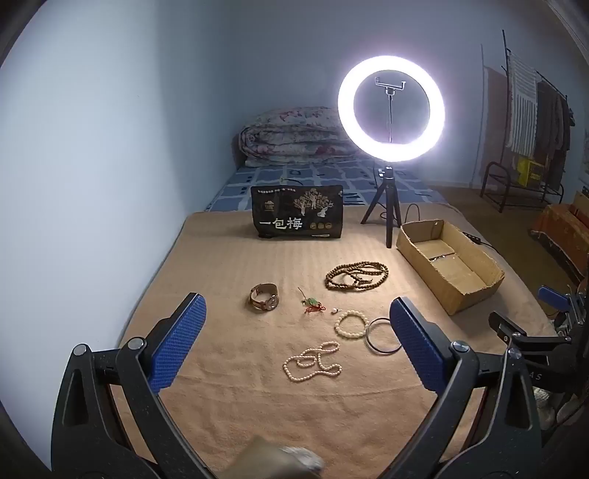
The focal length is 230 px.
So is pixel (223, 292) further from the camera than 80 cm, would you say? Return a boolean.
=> false
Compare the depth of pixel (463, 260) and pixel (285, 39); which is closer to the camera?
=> pixel (463, 260)
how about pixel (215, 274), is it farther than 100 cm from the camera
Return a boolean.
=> false
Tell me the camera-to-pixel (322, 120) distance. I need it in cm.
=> 114.9
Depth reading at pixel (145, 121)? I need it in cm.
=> 44.3
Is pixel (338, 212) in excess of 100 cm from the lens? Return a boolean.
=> false
